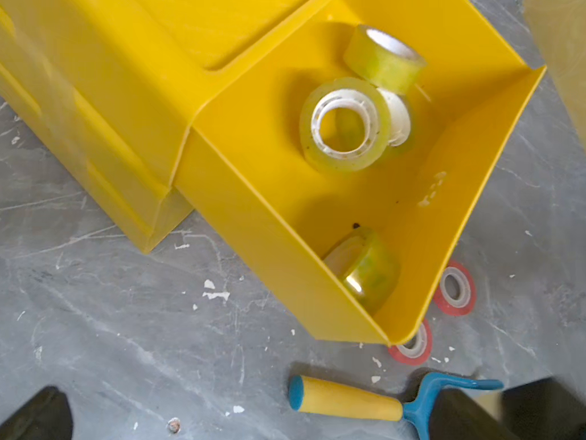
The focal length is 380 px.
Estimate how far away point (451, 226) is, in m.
0.163
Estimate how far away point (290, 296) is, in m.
0.176
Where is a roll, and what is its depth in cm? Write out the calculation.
Position in the image: (380, 57)
Edges: (350, 41), (416, 79)
Size in the image = √((416 - 350)² + (79 - 41)²) = 76 px
True size ≈ 4.5 cm
Distance from the camera = focal length × true size / size in the image = 380 × 4.5 / 76 = 22.5 cm
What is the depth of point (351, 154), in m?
0.206
